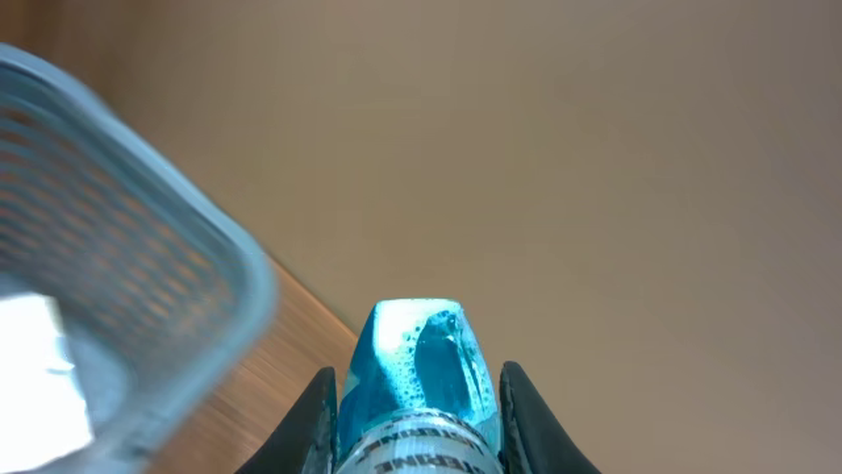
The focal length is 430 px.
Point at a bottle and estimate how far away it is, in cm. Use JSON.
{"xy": [419, 414], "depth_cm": 7.2}
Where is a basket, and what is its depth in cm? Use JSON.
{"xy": [121, 244], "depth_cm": 38.1}
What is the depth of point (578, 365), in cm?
67.0
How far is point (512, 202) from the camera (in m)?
0.574
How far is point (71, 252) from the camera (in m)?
0.398
